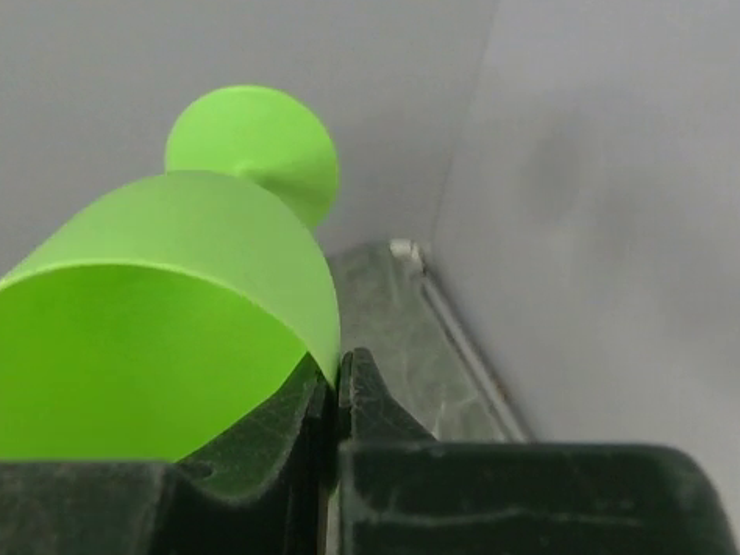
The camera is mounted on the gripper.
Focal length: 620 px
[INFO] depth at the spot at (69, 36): 38 cm
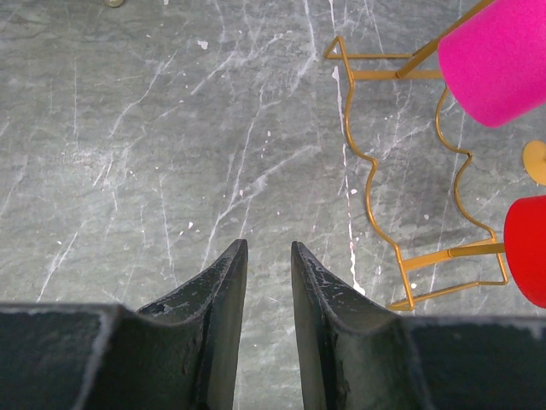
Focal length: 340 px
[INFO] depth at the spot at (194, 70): 39 cm
